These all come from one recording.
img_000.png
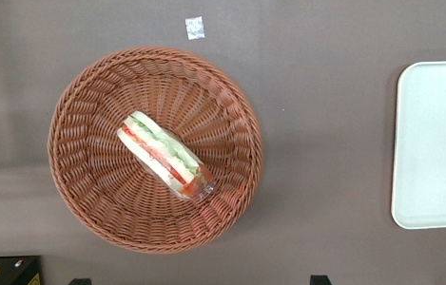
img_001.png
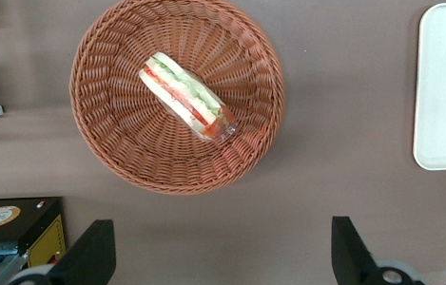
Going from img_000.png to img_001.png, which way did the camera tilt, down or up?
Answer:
down
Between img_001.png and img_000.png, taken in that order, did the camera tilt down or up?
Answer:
up
